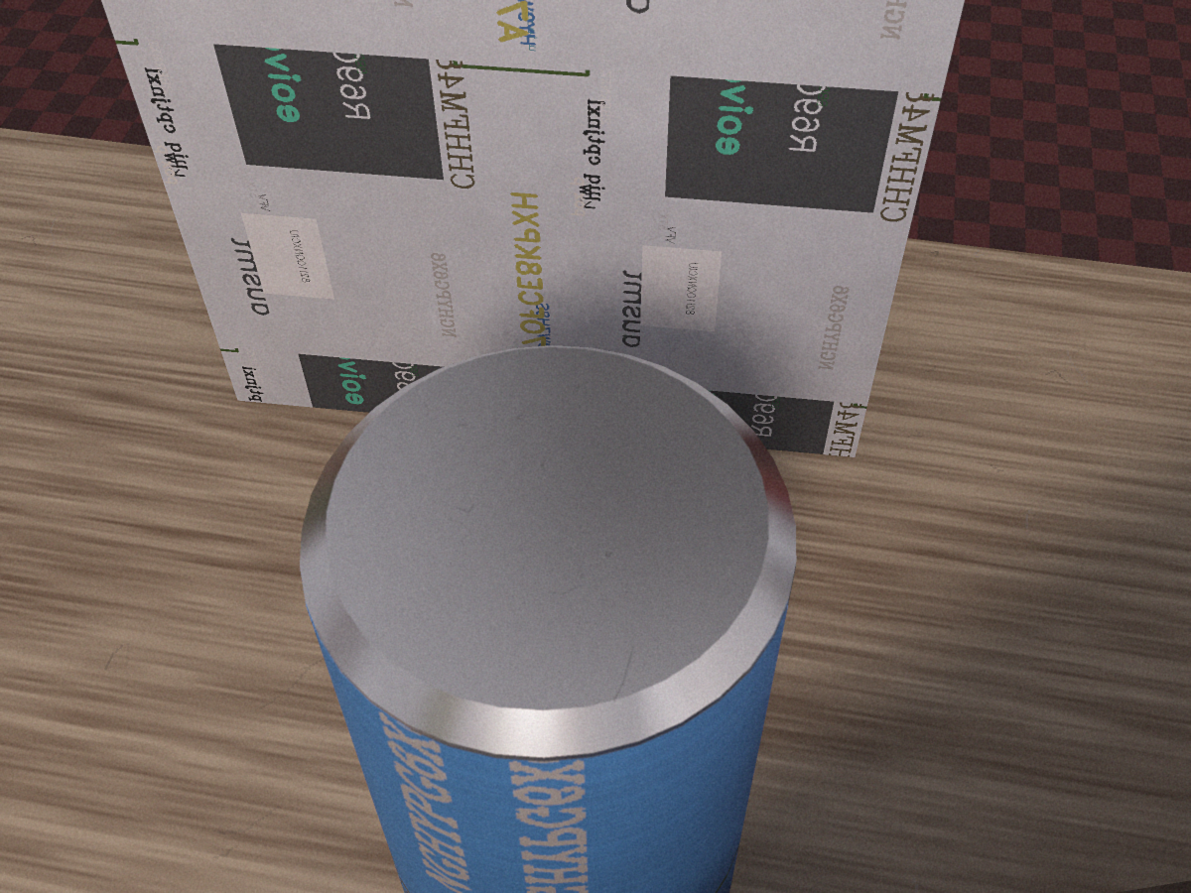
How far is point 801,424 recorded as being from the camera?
32.5 centimetres

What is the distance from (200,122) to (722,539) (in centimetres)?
16.4

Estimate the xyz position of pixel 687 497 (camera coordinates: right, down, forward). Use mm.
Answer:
(12, 7, 174)

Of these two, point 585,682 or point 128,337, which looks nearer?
point 585,682

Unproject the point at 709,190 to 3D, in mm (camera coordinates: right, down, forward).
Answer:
(23, -53, 271)

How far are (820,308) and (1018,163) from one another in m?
1.385

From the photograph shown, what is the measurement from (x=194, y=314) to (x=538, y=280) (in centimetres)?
12.1

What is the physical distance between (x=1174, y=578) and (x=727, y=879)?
14.5cm

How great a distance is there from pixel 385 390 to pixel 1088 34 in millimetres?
1643

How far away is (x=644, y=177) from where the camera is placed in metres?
0.270

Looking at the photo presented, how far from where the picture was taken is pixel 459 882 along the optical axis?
0.645ft

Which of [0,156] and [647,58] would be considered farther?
[0,156]

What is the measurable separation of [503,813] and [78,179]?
0.305 m

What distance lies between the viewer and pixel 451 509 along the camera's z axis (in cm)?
17.3

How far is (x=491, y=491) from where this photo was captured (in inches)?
6.86

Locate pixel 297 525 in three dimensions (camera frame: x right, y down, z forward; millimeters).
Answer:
(-73, 19, 322)

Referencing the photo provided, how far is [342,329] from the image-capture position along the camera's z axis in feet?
1.046

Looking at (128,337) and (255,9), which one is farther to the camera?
(128,337)

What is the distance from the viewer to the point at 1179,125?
160.7cm

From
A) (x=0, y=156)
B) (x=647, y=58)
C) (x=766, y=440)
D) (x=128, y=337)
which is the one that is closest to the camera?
(x=647, y=58)

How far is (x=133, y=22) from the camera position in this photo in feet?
0.840

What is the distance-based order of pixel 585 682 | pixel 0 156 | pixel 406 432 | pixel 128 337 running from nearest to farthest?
pixel 585 682
pixel 406 432
pixel 128 337
pixel 0 156

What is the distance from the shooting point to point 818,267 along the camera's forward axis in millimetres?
284
